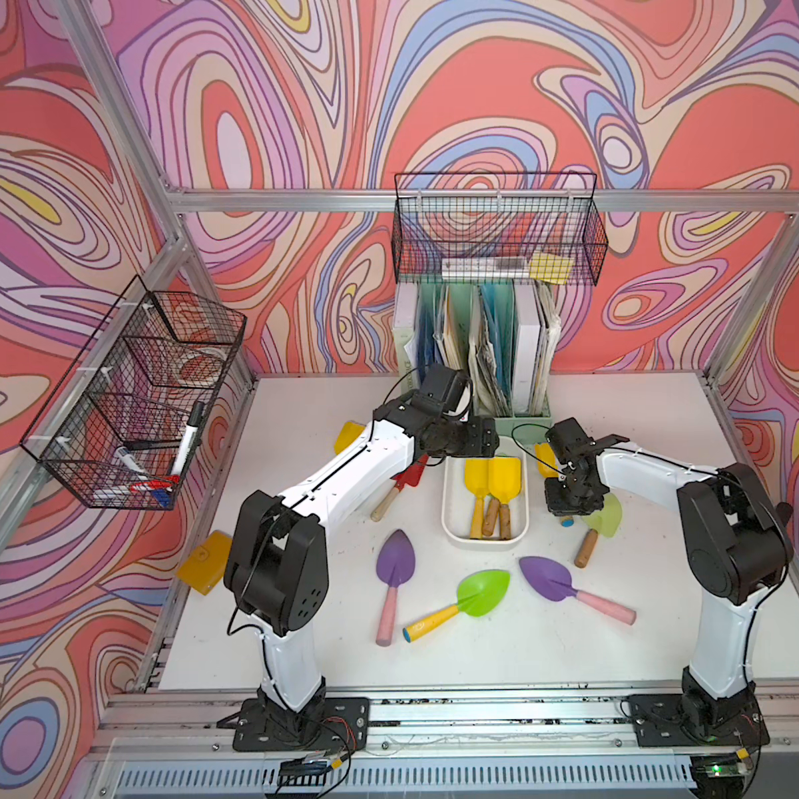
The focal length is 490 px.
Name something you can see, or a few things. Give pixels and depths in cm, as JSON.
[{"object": "yellow shovel wooden handle", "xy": [505, 517], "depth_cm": 95.8}, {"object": "yellow plastic shovel", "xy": [546, 464], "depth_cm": 82.7}, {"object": "mint green file crate", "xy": [495, 330], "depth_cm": 98.1}, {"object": "yellow plastic shovel blue cap", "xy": [349, 433], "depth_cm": 109.1}, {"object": "white storage tray", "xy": [456, 500], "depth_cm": 100.1}, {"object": "red shovel wooden handle", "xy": [413, 477], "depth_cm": 103.1}]
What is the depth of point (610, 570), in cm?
93.7
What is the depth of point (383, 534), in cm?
95.1
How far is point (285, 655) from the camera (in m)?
0.554
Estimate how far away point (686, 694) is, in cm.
67.3
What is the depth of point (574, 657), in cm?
81.6
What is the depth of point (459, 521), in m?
0.964
